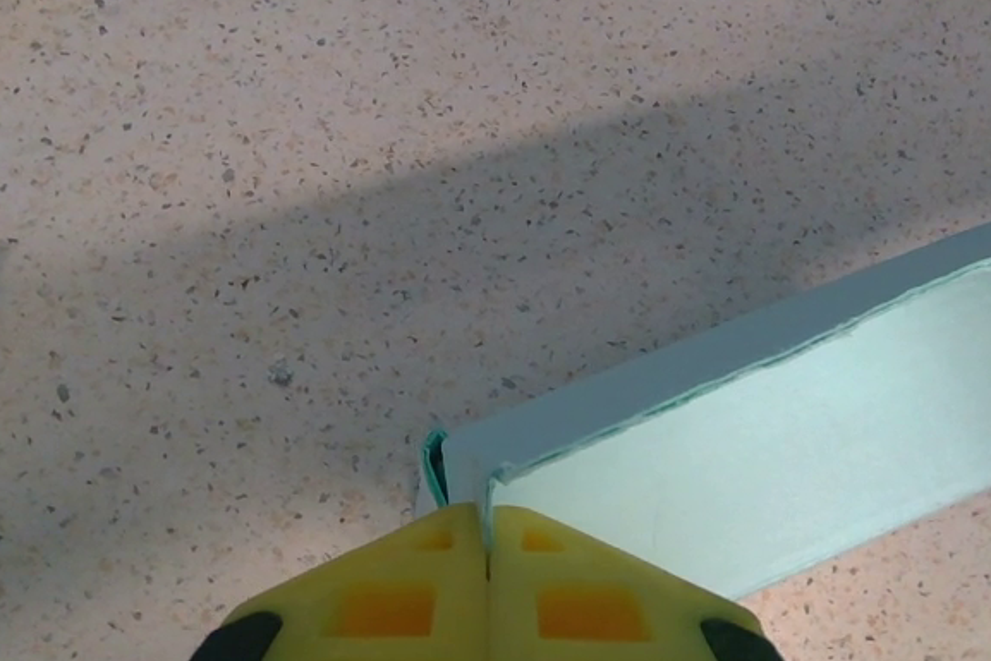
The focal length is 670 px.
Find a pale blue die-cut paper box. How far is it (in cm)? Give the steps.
Position in the image: (759, 447)
Edge pixels: (711, 329), (802, 568)
Size in the image = √((802 - 711)² + (568 - 329)²) = 256 px
Real size ≈ 4.4 cm
Distance = focal length × real size / size in the image = 670 × 4.4 / 256 = 11.5 cm
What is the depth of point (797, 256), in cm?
24.8
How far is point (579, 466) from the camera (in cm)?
10.4
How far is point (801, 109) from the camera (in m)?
0.268
